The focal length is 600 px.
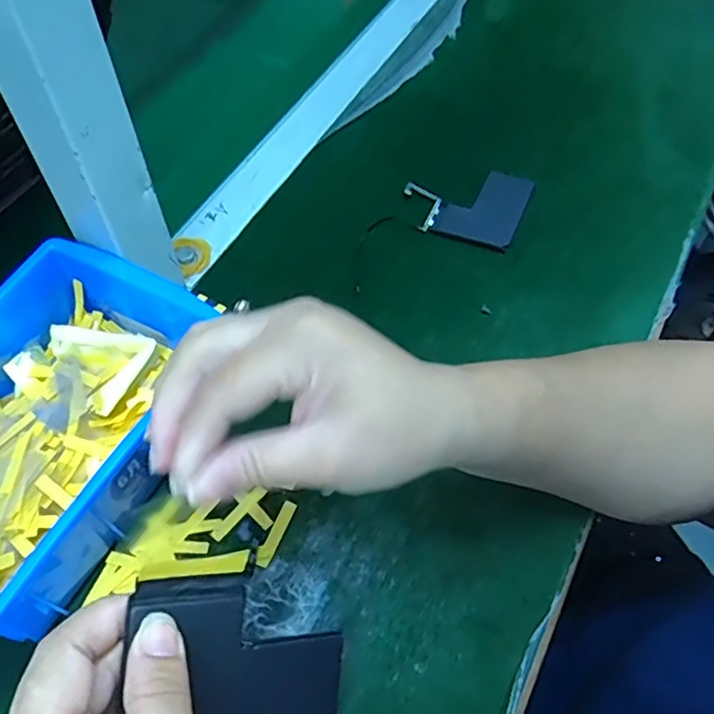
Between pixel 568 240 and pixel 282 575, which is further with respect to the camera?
pixel 568 240

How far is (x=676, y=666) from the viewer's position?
23.8cm

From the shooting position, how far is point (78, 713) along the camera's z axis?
163 mm

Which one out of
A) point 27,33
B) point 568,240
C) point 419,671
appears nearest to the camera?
point 27,33

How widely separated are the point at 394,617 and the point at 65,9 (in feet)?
1.049

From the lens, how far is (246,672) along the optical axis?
209 mm

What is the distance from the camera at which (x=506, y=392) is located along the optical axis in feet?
0.810

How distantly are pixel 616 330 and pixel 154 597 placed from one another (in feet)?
1.130

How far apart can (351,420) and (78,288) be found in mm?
256

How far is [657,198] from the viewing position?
1.614ft

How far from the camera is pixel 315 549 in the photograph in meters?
0.321

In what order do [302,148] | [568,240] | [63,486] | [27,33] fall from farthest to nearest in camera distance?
[302,148]
[568,240]
[63,486]
[27,33]

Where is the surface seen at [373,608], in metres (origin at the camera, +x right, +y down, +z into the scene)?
(0.008, 0.131, 0.302)

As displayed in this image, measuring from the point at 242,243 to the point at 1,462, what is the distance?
0.756ft

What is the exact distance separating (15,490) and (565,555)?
29.8cm

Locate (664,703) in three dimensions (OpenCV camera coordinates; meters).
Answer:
(0.120, 0.136, 0.229)

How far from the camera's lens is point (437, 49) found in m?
0.602

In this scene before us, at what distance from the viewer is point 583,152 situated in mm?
513

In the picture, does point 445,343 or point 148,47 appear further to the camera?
point 148,47

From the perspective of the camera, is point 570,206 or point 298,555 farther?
point 570,206

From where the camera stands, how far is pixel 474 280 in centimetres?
43.6

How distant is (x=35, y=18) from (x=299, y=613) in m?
0.294

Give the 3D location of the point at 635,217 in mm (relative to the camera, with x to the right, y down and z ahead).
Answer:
(207, -102, 478)
